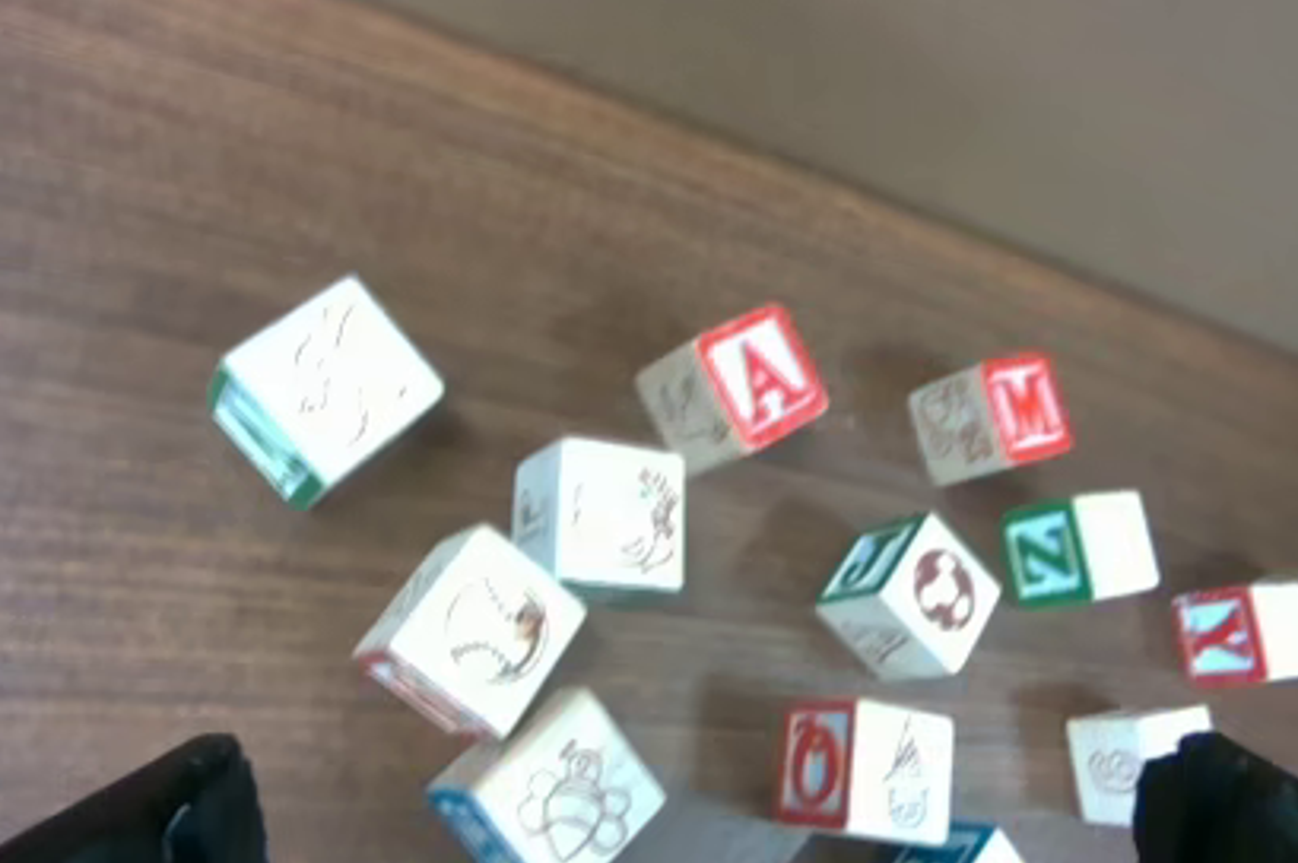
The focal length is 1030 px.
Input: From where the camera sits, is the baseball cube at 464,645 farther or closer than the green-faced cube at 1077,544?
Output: closer
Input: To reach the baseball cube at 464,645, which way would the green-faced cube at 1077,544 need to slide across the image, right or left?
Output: left
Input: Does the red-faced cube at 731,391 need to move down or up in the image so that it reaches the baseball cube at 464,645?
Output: down
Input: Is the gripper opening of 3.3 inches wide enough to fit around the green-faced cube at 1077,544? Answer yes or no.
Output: yes
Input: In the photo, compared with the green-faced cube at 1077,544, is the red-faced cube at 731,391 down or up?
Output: up
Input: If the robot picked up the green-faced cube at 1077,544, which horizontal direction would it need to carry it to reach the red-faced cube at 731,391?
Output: left
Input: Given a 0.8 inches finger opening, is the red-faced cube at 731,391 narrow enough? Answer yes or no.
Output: no
